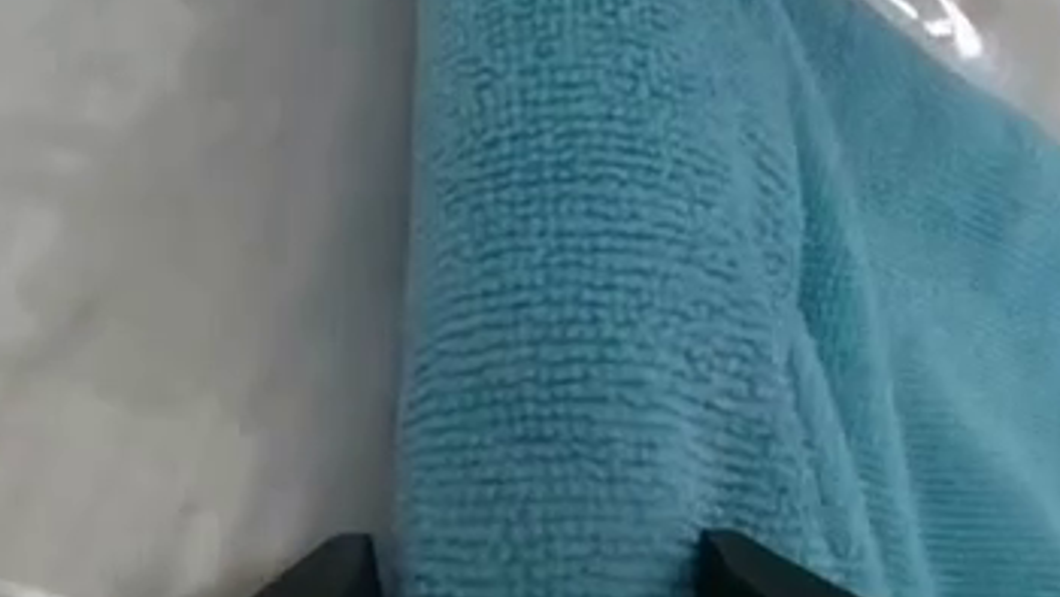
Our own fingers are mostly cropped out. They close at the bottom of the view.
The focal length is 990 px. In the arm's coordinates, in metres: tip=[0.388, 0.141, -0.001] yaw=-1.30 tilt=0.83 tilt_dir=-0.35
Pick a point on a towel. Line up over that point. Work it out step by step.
Towel: at (679, 280)
Spot straight below the gripper: (527, 571)
Error right in the picture ≈ 0.013 m
Error up in the picture ≈ 0.034 m
Picture right, in the arm's axes = (cos(yaw), sin(yaw)) = (cos(-1.30), sin(-1.30)) = (0.267, -0.964)
Picture up, in the arm's axes = (-sin(yaw), cos(yaw)) = (0.964, 0.267)
Move = error right · picture right + error up · picture up = 0.013 · (0.267, -0.964) + 0.034 · (0.964, 0.267) = (0.036, -0.003) m
Target = tip + move = (0.388, 0.141) + (0.036, -0.003) = (0.424, 0.138) m
Length of the move = √(0.036² + (-0.003)²) = 0.036 m
Lined up to begin with (within 0.02 m)? 0.036 ≥ 0.02, so no
